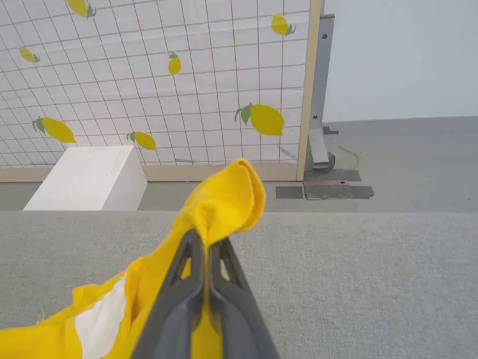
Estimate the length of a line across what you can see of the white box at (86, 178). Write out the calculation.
Physical span ≈ 27.1 cm
Opposite edges: (45, 178), (145, 178)
Span in pixels = 145 - 45 = 100 px
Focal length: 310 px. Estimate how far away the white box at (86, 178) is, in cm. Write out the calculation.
Distance from the camera = focal length · physical span / span in pixels = 310 · 27.1 / 100 = 84.0 cm
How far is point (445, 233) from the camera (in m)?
0.298
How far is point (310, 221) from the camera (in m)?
0.336
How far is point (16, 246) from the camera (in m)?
0.373
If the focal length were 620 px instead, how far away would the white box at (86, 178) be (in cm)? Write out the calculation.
Distance from the camera = focal length · physical span / span in pixels = 620 · 27.1 / 100 = 168.0 cm
